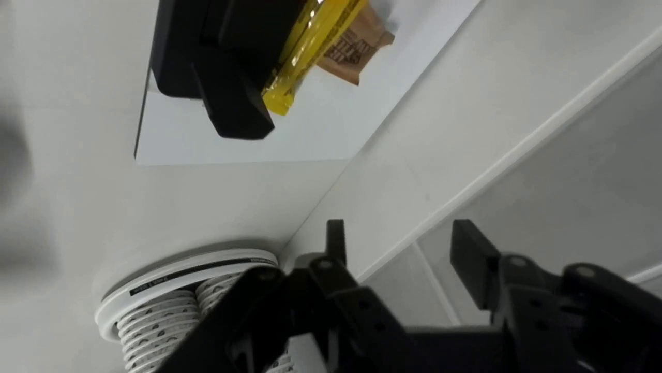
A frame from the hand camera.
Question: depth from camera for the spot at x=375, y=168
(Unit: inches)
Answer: 14.5 inches

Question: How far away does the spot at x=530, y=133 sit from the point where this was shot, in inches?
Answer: 9.8 inches

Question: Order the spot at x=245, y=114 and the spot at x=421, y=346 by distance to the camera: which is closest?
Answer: the spot at x=421, y=346

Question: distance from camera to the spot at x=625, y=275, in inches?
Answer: 8.9 inches

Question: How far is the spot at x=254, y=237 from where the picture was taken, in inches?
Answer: 18.2 inches

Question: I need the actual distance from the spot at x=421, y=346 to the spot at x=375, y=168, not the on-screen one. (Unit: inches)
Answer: 11.3 inches

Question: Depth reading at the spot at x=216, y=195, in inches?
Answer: 13.8 inches

